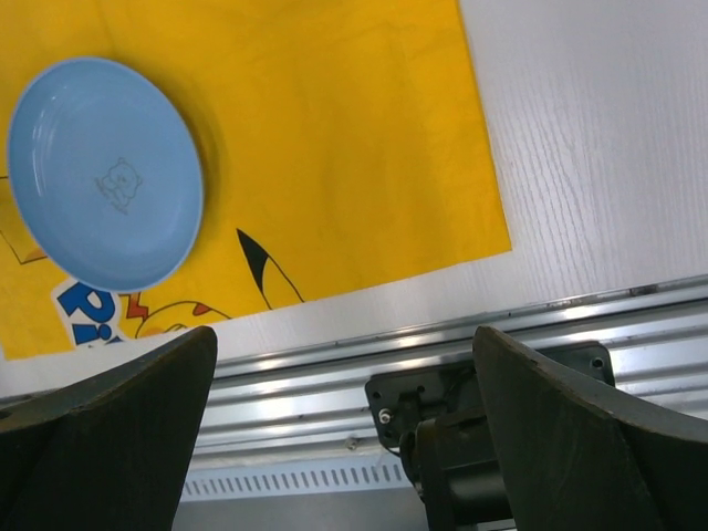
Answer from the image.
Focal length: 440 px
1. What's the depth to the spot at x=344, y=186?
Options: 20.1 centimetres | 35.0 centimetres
35.0 centimetres
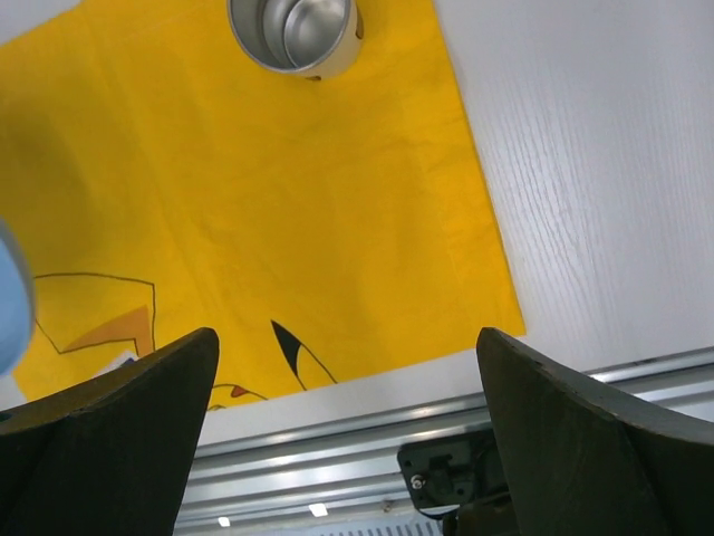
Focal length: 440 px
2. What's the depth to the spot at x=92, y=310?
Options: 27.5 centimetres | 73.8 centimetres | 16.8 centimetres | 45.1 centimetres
45.1 centimetres
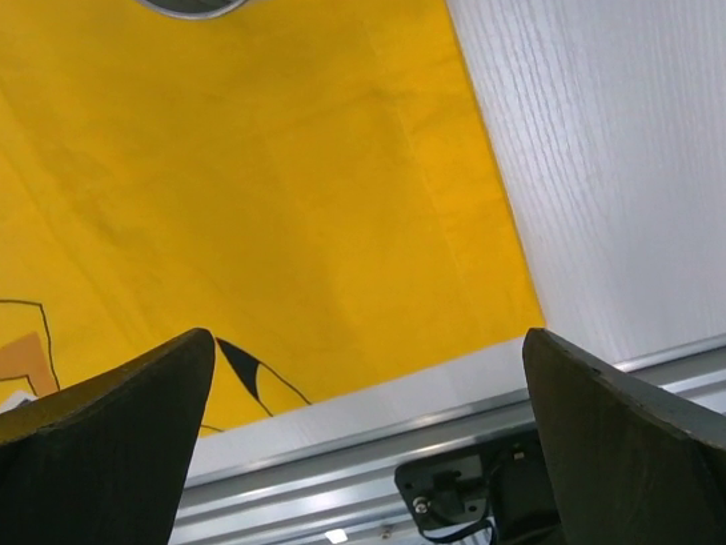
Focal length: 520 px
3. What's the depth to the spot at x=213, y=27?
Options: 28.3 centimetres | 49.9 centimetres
28.3 centimetres
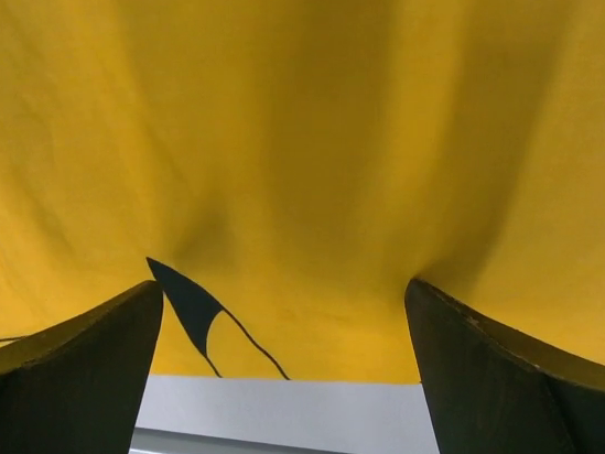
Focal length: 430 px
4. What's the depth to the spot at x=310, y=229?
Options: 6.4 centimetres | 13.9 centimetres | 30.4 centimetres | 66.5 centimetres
13.9 centimetres
